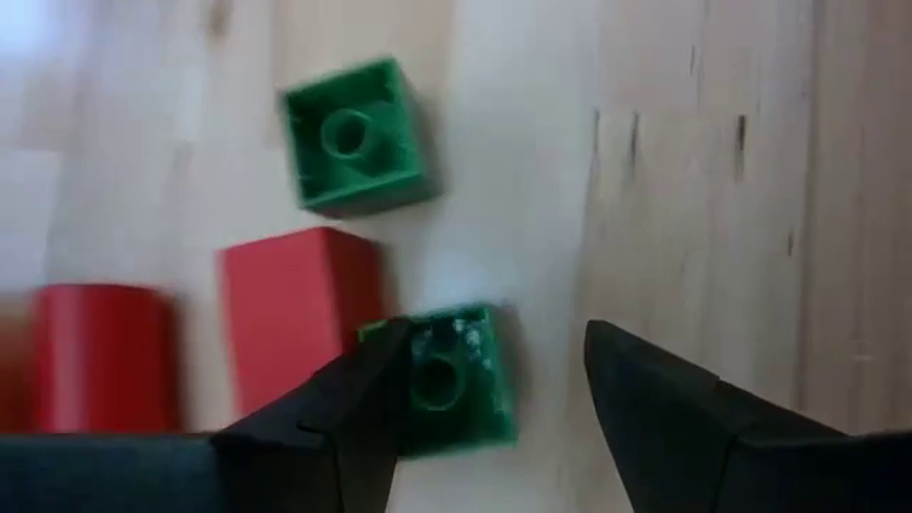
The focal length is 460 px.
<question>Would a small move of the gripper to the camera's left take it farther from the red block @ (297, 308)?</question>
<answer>no</answer>
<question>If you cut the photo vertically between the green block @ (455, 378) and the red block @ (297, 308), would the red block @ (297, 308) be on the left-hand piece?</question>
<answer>yes</answer>
